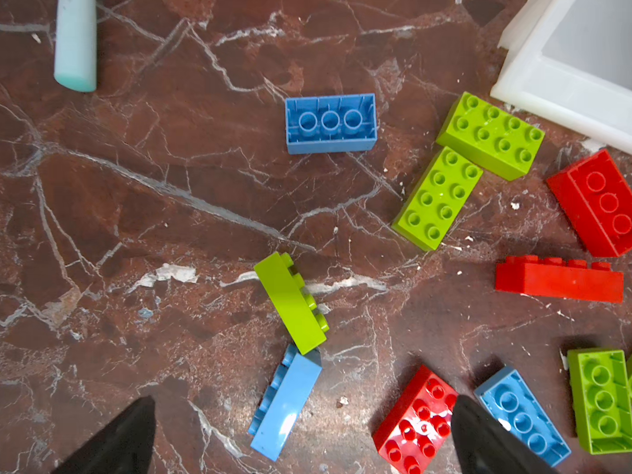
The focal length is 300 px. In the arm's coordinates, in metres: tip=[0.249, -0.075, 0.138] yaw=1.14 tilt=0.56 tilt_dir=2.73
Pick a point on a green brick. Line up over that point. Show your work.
Green brick: at (291, 303)
Where the gripper would land: (301, 343)
Error right in the image: about -0.007 m
Error up in the image: about 0.024 m
Image right, in the arm's axes = (cos(yaw), sin(yaw)) = (cos(1.14), sin(1.14)) = (0.418, 0.909)
Image up, in the arm's axes = (-sin(yaw), cos(yaw)) = (-0.909, 0.418)
Move = error right * image right + error up * image up = -0.007 * (0.418, 0.909) + 0.024 * (-0.909, 0.418) = (-0.025, 0.004) m
New position = tip + move = (0.249, -0.075) + (-0.025, 0.004) = (0.224, -0.071) m
Length of the move = sqrt((-0.025)^2 + 0.004^2) = 0.025 m
Lined up already (within 0.02 m)? 0.025 >= 0.02, so no
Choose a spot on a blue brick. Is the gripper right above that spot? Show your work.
Blue brick: at (286, 408)
Where the gripper would land: (301, 343)
Error right in the image: about -0.009 m
Error up in the image: about -0.040 m
Image right, in the arm's axes = (cos(yaw), sin(yaw)) = (cos(1.14), sin(1.14)) = (0.418, 0.909)
Image up, in the arm's axes = (-sin(yaw), cos(yaw)) = (-0.909, 0.418)
Move = error right * image right + error up * image up = -0.009 * (0.418, 0.909) + (-0.040) * (-0.909, 0.418) = (0.033, -0.025) m
New position = tip + move = (0.249, -0.075) + (0.033, -0.025) = (0.282, -0.100) m
Length of the move = sqrt(0.033^2 + (-0.025)^2) = 0.041 m
Lined up (within 0.02 m)? 0.041 >= 0.02, so no
